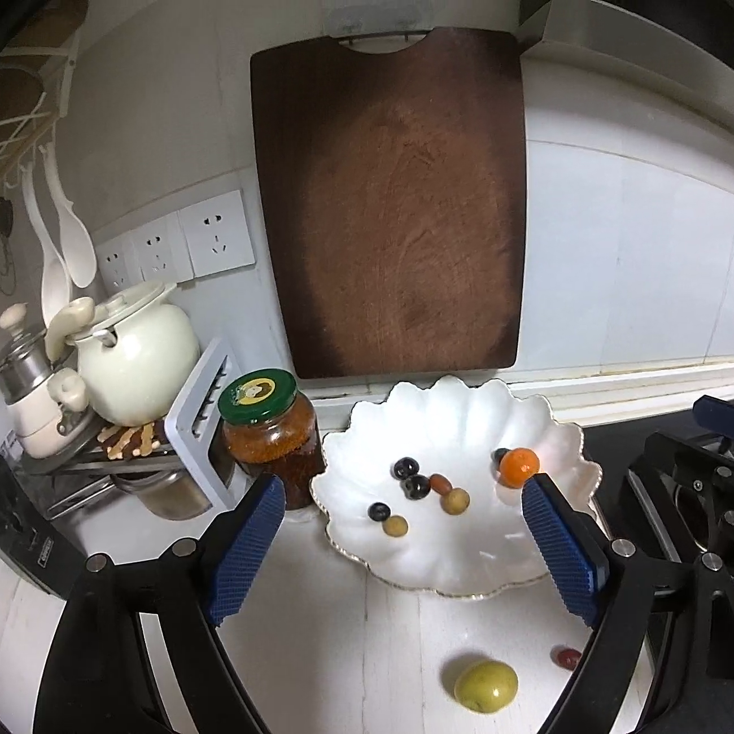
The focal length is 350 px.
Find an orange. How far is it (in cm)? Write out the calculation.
Pixel: (516, 467)
Edge pixels: (500, 483), (533, 451)
Apparent span = √((533 − 500)² + (483 − 451)²) = 46 px
Real span ≈ 4.9 cm
Depth = focal length × real span / apparent span = 350 × 4.9 / 46 = 37.3 cm
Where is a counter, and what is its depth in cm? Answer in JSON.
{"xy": [317, 649], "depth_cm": 23.7}
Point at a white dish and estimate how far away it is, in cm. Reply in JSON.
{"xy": [453, 411], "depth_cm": 44.2}
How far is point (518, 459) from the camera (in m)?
0.354
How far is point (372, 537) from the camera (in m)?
0.315
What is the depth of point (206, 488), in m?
0.287
